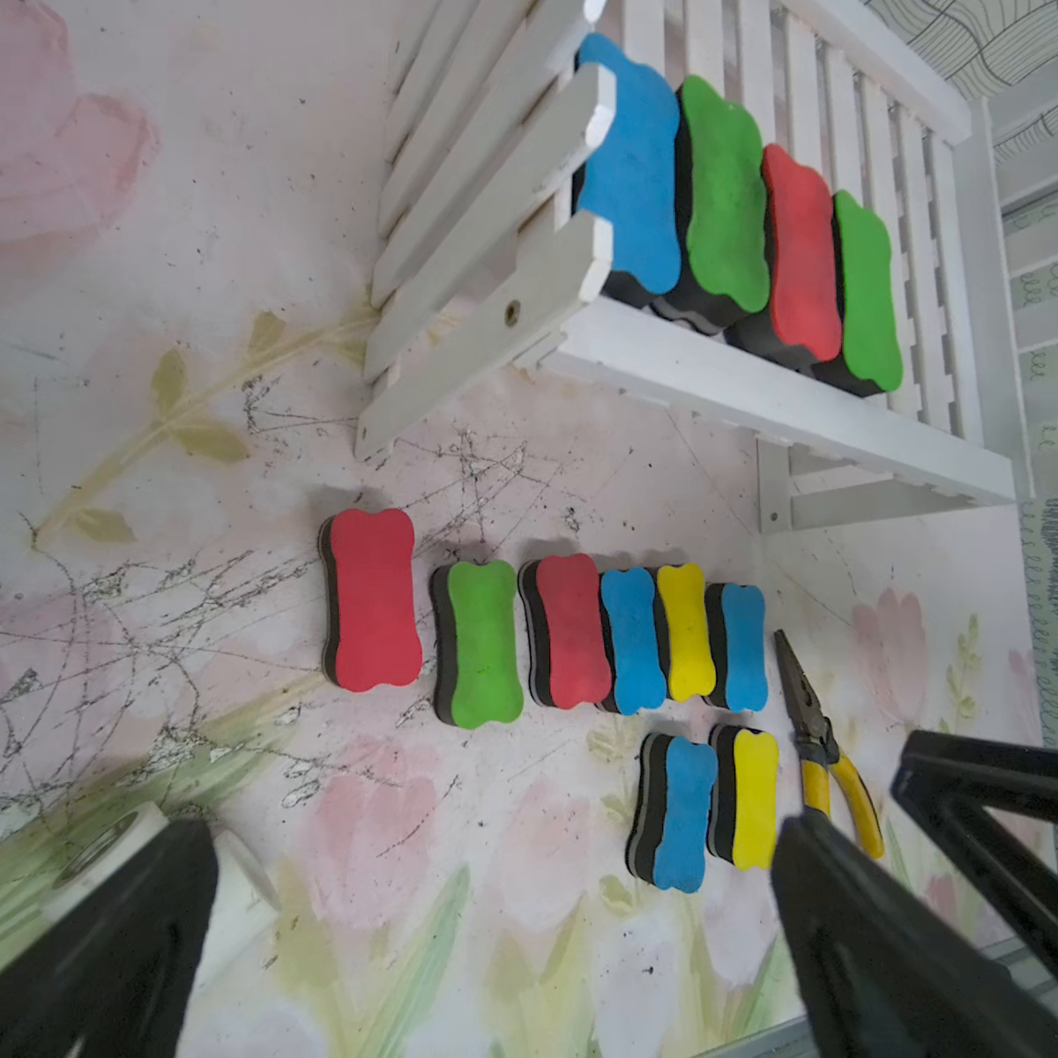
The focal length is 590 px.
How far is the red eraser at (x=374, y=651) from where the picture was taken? Around 24.8 cm.
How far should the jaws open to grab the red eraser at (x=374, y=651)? Around 3.5 cm.
